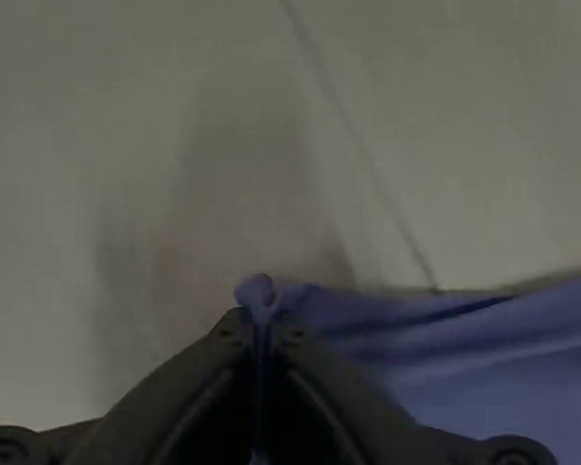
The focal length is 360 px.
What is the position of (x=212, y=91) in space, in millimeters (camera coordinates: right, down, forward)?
(-35, -63, 151)

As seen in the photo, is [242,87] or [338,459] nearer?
[338,459]

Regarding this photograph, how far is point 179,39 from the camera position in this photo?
0.163m

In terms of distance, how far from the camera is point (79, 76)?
15.3 centimetres

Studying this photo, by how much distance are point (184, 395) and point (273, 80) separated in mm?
134

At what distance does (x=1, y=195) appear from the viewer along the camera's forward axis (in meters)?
0.128

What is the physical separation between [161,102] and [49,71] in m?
0.079

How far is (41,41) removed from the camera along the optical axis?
0.164 metres

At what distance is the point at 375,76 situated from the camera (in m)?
0.158

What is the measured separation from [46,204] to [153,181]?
0.049m

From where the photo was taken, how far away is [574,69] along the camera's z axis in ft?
0.571

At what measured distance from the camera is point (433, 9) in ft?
0.602

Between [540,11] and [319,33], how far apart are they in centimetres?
19.3

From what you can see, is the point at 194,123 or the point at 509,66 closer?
the point at 194,123

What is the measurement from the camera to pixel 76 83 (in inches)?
5.94

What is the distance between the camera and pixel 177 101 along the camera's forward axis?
148 millimetres

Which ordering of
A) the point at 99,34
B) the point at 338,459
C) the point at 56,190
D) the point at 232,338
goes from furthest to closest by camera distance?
the point at 99,34
the point at 56,190
the point at 232,338
the point at 338,459

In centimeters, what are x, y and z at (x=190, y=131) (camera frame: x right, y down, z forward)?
(-4.2, -4.2, 14.3)

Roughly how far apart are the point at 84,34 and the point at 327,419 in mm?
221

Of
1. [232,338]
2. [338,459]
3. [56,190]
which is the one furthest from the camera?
[56,190]

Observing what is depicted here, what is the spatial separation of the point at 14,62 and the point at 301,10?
7.01 inches

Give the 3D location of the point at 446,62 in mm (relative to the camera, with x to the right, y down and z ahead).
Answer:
(85, -87, 166)
